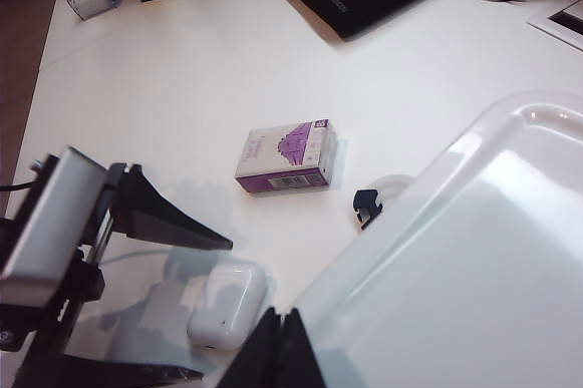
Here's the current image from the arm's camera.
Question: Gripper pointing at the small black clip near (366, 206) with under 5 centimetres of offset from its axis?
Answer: no

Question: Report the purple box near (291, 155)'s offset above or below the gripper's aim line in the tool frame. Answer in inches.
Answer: 4.2 inches down

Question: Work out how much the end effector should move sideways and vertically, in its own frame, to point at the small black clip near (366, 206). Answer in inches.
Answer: 1.3 inches to the right / 4.5 inches down

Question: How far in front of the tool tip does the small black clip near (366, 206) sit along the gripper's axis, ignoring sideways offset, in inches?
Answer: 7.2 inches

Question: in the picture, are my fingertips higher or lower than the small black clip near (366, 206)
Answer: lower

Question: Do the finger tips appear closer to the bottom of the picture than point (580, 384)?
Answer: no

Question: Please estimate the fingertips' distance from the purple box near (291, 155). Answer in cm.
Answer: 26.1 centimetres

